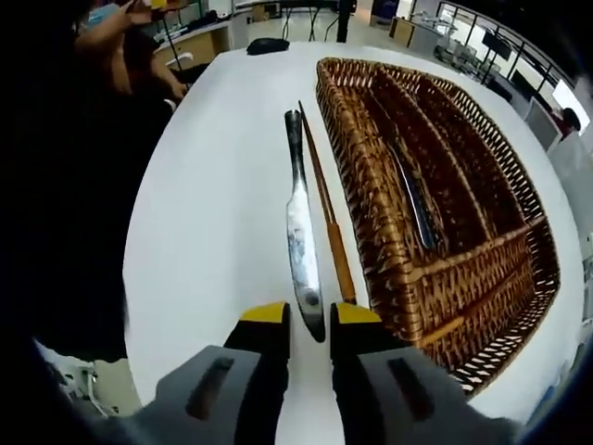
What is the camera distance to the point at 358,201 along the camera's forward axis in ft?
0.439

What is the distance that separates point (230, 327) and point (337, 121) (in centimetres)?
18.3

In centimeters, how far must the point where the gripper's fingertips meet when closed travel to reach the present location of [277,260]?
4.1

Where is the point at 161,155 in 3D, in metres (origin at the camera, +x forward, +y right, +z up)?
(0.187, -0.182, 0.076)

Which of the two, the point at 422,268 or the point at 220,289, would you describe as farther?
the point at 220,289

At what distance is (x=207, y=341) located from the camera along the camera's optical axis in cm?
10.8

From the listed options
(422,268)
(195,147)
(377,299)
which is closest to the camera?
(422,268)

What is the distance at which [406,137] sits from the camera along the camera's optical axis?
0.597 feet

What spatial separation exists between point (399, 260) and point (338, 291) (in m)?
0.057

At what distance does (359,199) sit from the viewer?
0.131m

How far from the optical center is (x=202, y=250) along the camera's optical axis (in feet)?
0.454

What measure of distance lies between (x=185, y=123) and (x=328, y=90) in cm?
19.6

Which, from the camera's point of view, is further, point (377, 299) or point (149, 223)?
point (149, 223)

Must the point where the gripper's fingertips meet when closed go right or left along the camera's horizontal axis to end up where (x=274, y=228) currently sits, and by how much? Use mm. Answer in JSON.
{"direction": "left", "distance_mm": 36}

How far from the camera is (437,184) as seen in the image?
0.146 meters

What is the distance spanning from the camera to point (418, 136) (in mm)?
162

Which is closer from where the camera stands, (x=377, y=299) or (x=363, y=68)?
(x=377, y=299)

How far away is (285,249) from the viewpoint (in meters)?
0.140

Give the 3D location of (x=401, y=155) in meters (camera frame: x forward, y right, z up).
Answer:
(0.176, 0.096, 0.062)

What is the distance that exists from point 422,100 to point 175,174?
0.351 metres

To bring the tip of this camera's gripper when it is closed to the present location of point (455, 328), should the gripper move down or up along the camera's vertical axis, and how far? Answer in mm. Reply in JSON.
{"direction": "down", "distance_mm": 36}

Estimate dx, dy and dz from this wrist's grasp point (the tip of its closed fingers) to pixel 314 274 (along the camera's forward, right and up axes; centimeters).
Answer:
(0.4, -0.6, 1.4)

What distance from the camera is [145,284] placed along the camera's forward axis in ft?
0.402

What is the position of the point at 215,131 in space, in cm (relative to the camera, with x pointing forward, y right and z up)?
(19.9, -10.9, 10.0)

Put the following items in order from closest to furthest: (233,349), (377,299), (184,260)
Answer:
(233,349)
(377,299)
(184,260)

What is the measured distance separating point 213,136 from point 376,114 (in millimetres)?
196

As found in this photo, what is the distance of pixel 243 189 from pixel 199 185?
47 millimetres
